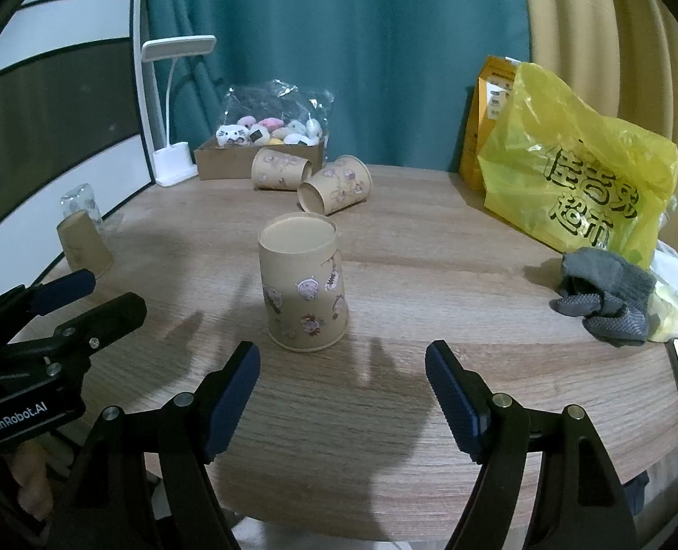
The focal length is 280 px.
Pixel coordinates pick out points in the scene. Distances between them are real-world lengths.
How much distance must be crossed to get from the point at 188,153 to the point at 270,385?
1.882ft

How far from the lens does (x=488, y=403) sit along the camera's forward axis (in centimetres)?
7.1

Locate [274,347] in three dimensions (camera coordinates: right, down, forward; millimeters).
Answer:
(-50, 56, 204)

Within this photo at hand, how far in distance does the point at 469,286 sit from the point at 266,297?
0.623 feet

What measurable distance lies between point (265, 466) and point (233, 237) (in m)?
0.266

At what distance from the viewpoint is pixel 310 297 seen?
17.6 cm

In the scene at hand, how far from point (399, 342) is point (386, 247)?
0.424 ft

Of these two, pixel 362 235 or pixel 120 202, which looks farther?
pixel 120 202

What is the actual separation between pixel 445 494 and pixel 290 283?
0.162m

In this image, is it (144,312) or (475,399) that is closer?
(475,399)

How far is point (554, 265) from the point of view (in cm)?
27.3

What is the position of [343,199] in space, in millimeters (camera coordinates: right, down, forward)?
(6, -97, 345)

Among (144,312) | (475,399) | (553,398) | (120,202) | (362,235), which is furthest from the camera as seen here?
(120,202)

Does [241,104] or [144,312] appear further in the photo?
[241,104]

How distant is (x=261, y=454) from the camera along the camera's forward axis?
139mm

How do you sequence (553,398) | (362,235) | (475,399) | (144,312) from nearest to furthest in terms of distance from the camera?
(475,399)
(144,312)
(553,398)
(362,235)

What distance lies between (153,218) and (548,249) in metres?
0.607

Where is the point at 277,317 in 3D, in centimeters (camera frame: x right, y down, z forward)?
(-4.3, 2.9, 18.9)

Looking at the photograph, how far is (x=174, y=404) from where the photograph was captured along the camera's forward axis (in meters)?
0.067

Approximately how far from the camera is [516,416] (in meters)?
0.061

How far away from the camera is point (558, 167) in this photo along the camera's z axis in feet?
0.895

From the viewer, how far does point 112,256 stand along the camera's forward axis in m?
0.296

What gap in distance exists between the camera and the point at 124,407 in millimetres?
147
